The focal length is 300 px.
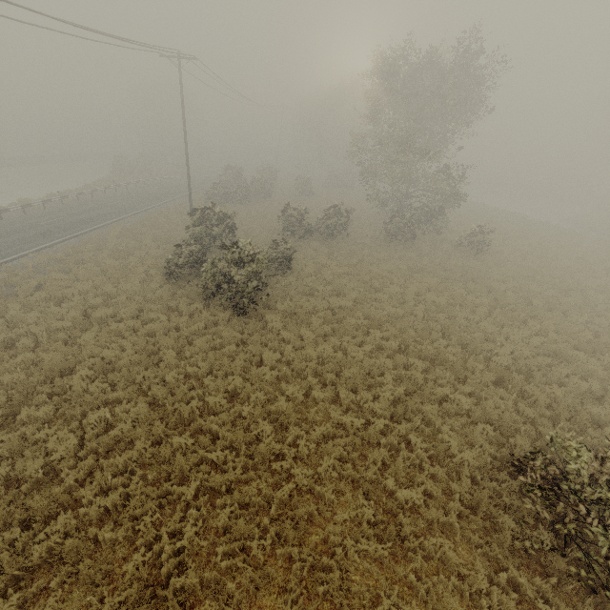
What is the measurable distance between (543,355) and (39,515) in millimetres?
17117

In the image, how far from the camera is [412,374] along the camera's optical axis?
1137 cm

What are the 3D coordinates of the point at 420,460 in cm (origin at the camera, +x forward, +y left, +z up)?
(823, -313, -421)

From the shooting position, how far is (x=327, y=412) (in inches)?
378

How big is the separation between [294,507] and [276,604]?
5.60ft

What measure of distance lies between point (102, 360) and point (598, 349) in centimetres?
1988

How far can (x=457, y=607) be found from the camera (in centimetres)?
573

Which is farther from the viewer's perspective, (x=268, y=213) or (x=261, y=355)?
(x=268, y=213)

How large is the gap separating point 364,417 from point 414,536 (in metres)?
2.93

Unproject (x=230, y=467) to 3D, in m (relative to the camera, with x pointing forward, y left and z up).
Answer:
(7.66, 1.88, -4.08)

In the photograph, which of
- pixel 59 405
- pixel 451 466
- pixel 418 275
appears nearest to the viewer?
pixel 451 466

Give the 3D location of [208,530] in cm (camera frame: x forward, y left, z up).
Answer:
(658, 209, -486)

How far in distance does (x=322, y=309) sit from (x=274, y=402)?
236 inches

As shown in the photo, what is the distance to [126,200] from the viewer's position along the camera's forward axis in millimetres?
31672

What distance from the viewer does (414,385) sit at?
10695 mm

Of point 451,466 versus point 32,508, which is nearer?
point 32,508

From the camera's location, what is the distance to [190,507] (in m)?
6.95

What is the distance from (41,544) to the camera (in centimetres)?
587

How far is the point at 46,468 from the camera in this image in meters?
7.26

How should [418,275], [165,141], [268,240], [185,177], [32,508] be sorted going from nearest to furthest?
[32,508], [418,275], [268,240], [185,177], [165,141]

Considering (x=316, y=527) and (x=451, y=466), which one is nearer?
(x=316, y=527)

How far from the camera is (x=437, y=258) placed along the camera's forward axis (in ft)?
72.2
